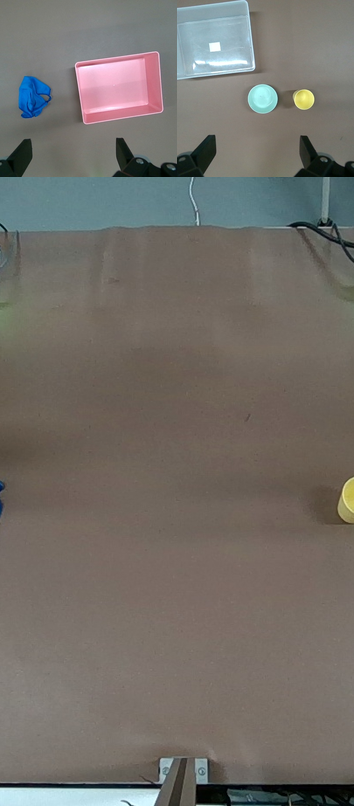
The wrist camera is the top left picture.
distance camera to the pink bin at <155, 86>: 60 centimeters
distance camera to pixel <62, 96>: 63 centimeters
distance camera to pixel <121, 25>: 61 centimeters
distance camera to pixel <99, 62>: 60 centimeters
